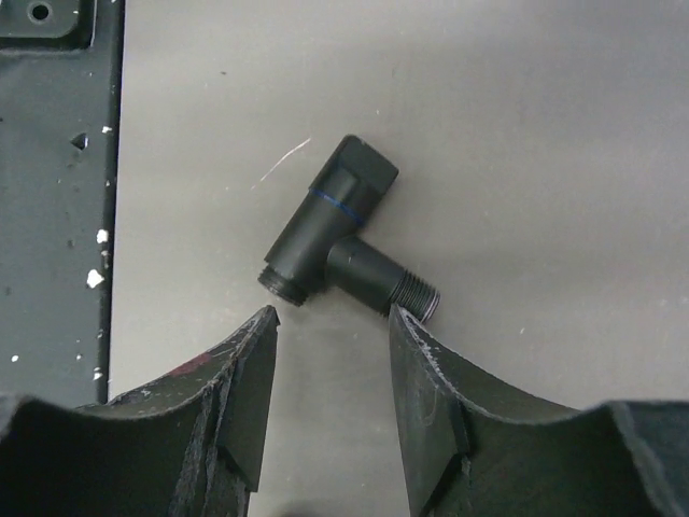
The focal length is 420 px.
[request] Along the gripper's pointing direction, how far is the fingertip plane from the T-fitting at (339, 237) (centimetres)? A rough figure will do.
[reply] Close to 3 centimetres.
